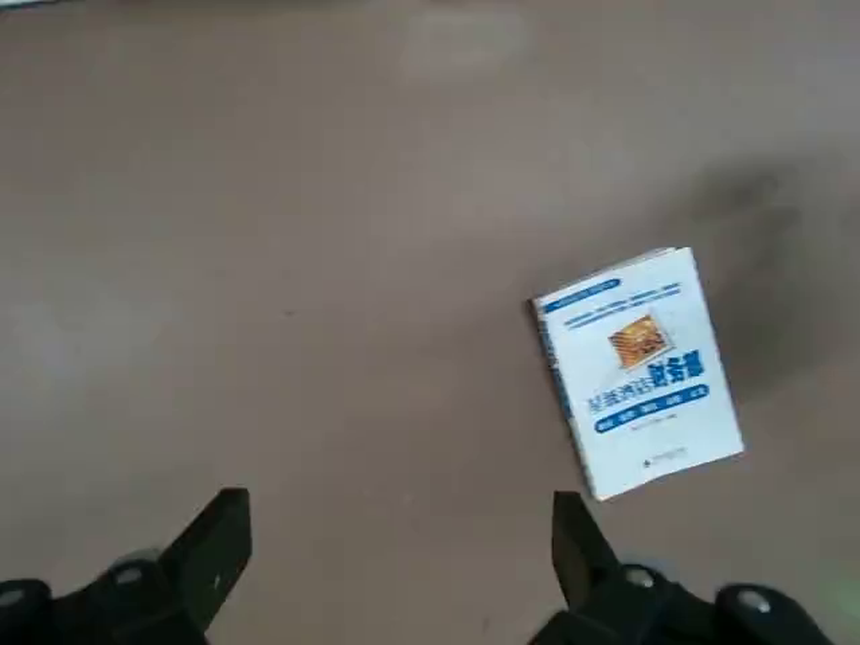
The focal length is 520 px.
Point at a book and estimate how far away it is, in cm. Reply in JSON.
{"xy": [628, 339], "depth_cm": 57.1}
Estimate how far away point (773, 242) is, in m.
0.63
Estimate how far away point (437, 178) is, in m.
0.52
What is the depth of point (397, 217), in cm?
51.6
